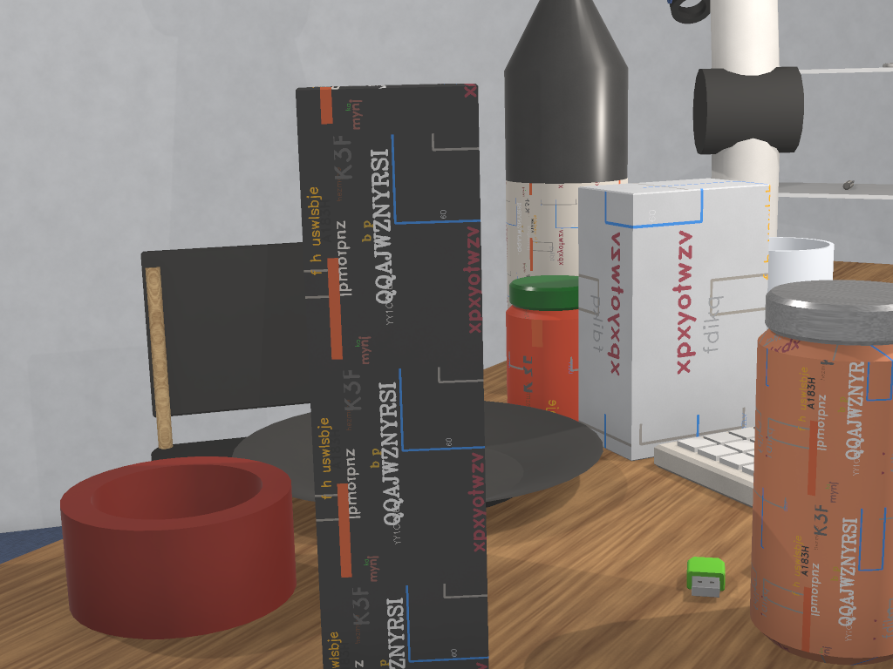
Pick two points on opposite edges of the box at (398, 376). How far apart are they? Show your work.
True size ≈ 6.0 cm
Opposite edges: (309, 379), (482, 375)
Apparent size = sqrt((482 - 309)^2 + (379 - 375)^2) = 173 px
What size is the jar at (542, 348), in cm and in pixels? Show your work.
True size ≈ 8.9 cm
Opposite edges: (542, 275), (542, 408)
Apparent size = 408 - 275 = 133 px
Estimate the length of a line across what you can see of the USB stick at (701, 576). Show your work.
True size ≈ 1.6 cm
Opposite edges: (686, 575), (724, 578)
Apparent size = sqrt((724 - 686)^2 + (578 - 575)^2) = 38 px
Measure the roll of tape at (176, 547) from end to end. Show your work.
True size ≈ 9.8 cm
Opposite edges: (64, 558), (293, 537)
Apparent size = sqrt((293 - 64)^2 + (558 - 537)^2) = 230 px
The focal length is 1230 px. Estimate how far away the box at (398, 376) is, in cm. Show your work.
Distance = focal length * true size / apparent size = 1230 * 6.0 / 173 = 42.7 cm
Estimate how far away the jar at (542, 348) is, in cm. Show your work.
Distance = focal length * true size / apparent size = 1230 * 8.9 / 133 = 82.3 cm
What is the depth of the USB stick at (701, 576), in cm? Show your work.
Distance = focal length * true size / apparent size = 1230 * 1.6 / 38 = 51.8 cm
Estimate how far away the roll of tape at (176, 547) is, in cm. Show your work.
Distance = focal length * true size / apparent size = 1230 * 9.8 / 230 = 52.4 cm
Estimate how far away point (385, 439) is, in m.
0.43
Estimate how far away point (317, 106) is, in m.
0.41
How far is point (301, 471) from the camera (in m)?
0.71
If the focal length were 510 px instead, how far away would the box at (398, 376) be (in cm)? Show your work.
Distance = focal length * true size / apparent size = 510 * 6.0 / 173 = 17.7 cm
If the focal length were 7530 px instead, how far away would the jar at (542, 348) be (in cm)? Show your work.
Distance = focal length * true size / apparent size = 7530 * 8.9 / 133 = 503.9 cm
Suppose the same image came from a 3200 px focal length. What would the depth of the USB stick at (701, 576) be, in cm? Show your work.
Distance = focal length * true size / apparent size = 3200 * 1.6 / 38 = 134.7 cm
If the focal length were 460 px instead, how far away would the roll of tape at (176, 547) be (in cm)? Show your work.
Distance = focal length * true size / apparent size = 460 * 9.8 / 230 = 19.6 cm
